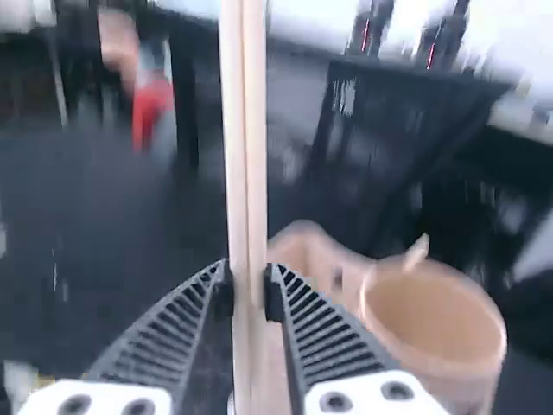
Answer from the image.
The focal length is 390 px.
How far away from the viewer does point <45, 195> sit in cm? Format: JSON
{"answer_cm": 50.5}
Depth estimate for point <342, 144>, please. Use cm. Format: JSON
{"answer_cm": 56.7}
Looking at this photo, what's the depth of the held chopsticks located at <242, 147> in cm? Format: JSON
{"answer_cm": 10.9}
